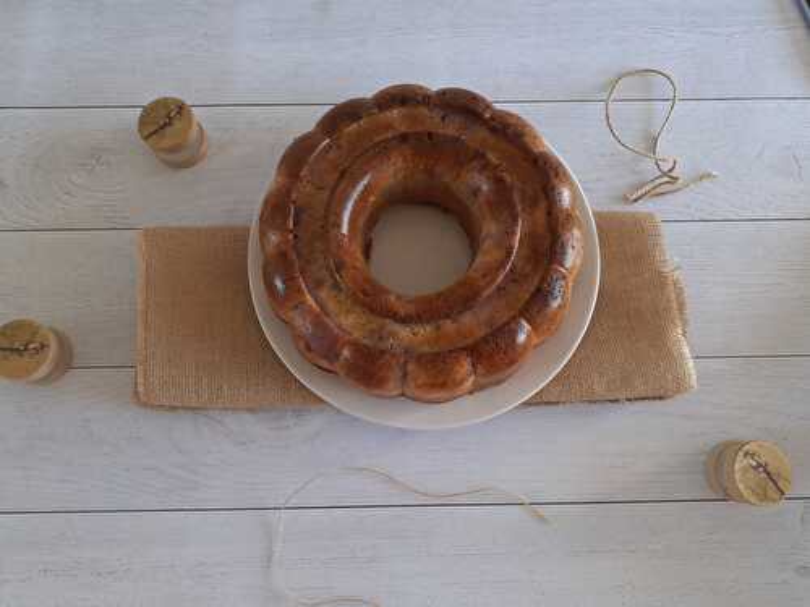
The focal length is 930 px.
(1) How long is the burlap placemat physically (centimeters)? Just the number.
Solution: 42.6
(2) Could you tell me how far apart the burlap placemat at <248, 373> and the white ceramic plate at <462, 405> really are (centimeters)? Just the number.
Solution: 17.0
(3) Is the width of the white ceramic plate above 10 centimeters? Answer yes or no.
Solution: yes
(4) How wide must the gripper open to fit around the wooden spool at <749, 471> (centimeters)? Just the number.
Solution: 4.7
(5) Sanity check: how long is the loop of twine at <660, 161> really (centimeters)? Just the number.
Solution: 11.0
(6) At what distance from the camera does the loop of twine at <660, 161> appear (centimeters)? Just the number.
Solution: 81.5
